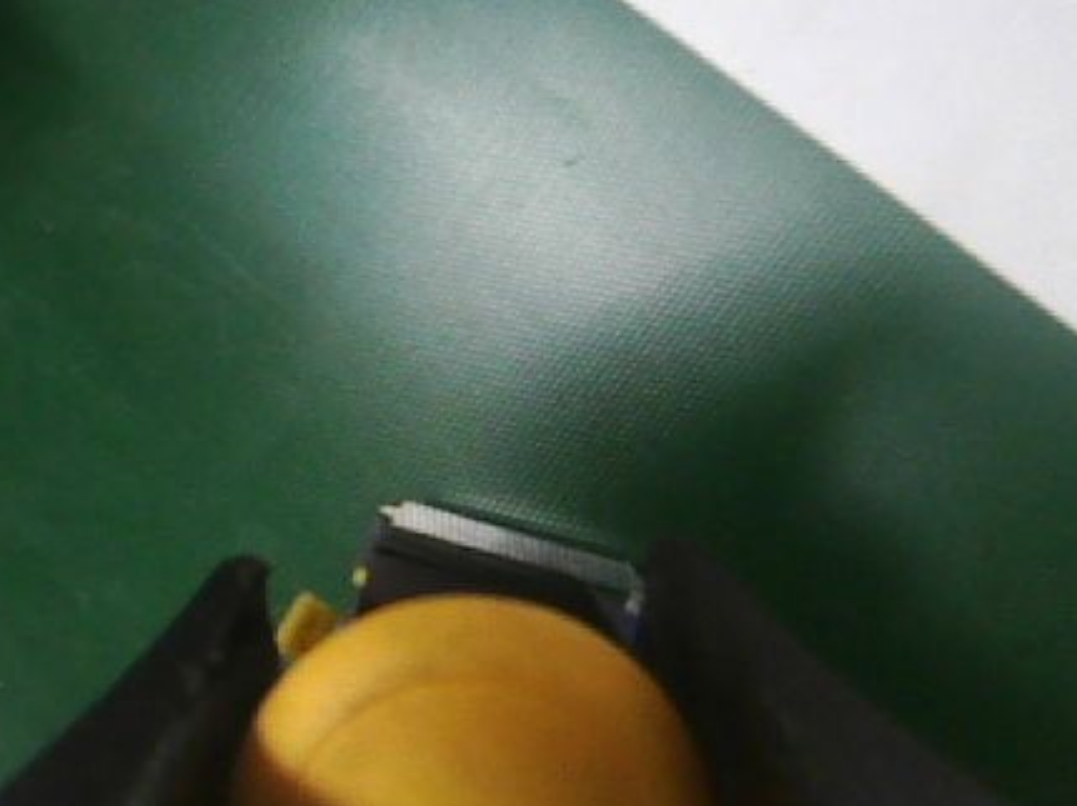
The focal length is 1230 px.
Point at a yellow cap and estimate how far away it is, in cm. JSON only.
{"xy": [464, 772], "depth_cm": 8.8}
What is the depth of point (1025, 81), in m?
0.224
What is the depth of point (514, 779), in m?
0.088
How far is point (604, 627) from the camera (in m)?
0.109
